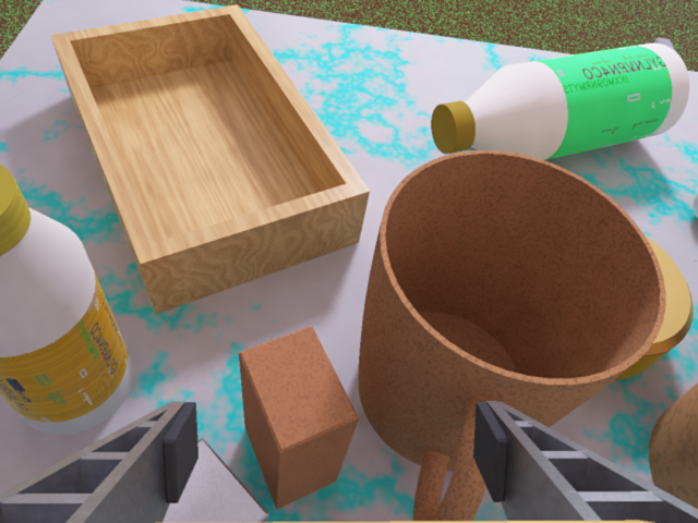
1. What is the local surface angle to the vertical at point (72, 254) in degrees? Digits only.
26
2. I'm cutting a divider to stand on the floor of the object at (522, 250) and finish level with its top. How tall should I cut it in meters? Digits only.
0.105
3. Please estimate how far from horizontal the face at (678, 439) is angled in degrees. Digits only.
86
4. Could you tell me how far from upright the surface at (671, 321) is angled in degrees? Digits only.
90
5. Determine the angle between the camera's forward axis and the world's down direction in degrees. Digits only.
37
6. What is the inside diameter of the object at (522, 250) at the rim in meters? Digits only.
0.092
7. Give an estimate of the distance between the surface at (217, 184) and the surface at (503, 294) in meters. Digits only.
0.169
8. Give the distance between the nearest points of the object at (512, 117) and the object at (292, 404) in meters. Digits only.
0.172
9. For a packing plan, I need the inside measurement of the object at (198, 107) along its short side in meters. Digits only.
0.098
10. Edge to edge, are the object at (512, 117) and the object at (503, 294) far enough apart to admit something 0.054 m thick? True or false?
true
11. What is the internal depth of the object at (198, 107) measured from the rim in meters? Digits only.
0.034
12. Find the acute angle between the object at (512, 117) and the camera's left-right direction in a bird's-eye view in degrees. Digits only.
22
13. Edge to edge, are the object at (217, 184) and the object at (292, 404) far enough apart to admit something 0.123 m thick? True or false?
false
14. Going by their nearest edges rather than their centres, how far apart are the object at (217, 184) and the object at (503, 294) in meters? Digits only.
0.048
